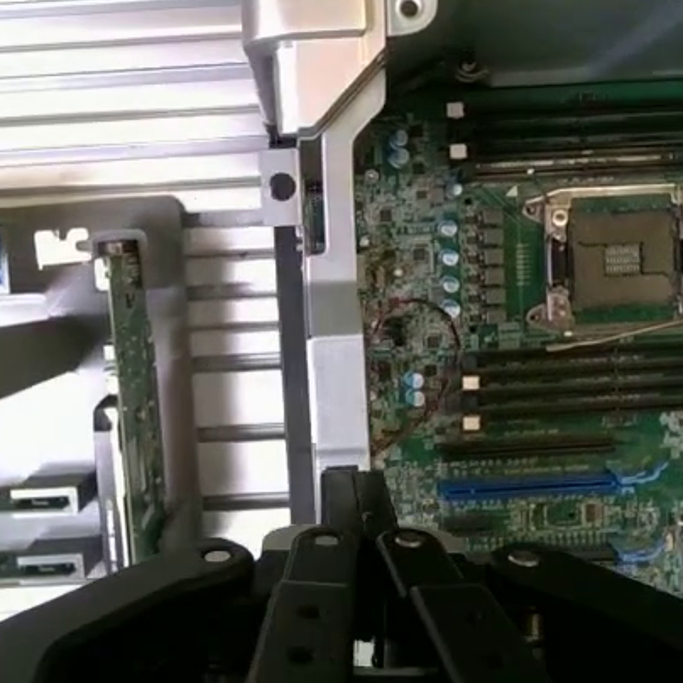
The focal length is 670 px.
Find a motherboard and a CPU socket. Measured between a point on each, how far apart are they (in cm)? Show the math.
Motherboard: at (601, 286), depth ~ 34.4 cm
CPU socket: at (624, 249), depth ~ 34.2 cm
Gap across the image ~ 2.2 cm
Depth gap = 34.4 - 34.2 = 0.2 cm
Straight-line distance = sqrt(gap across the image**2 + depth gap**2) = sqrt(2.2**2 + 0.2**2) = 2.2 cm
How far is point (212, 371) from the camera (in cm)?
37.0
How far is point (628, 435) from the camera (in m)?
0.350
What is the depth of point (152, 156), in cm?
36.3
